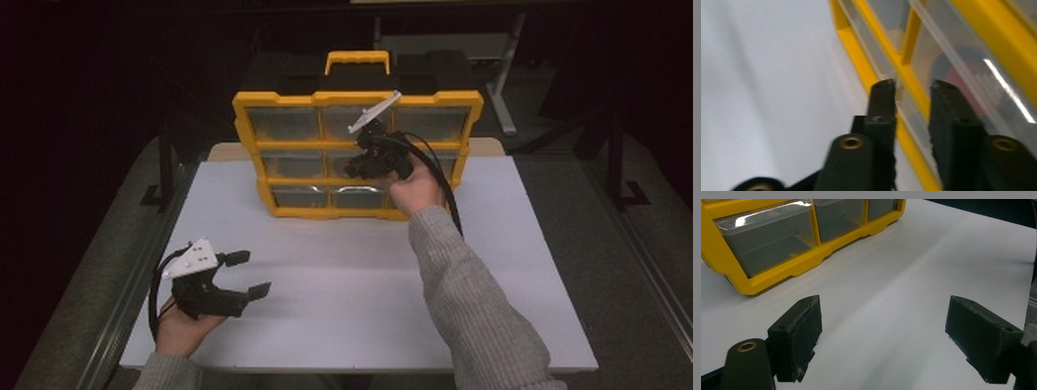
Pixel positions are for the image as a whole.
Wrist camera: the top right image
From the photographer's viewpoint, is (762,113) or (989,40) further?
(762,113)

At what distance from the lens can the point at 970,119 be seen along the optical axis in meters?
0.077

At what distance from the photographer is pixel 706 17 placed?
0.350 meters

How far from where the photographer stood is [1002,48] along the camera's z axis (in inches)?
3.39

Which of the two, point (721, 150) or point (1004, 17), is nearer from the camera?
point (1004, 17)

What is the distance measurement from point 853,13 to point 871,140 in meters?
0.175

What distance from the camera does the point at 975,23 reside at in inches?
3.66

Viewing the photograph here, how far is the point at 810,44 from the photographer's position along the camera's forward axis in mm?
335

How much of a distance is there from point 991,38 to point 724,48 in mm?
330

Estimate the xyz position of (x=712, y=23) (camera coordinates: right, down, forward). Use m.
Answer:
(-0.201, -0.093, 0.346)

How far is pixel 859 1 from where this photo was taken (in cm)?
21.1

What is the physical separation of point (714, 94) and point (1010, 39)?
1.030 ft

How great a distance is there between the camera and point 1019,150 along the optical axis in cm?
6.7

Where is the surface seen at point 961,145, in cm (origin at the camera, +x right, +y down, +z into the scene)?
(2.7, 1.5, 7.6)

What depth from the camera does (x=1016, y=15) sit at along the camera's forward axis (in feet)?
0.274

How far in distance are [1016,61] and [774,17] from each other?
333mm

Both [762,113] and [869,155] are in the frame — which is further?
[762,113]
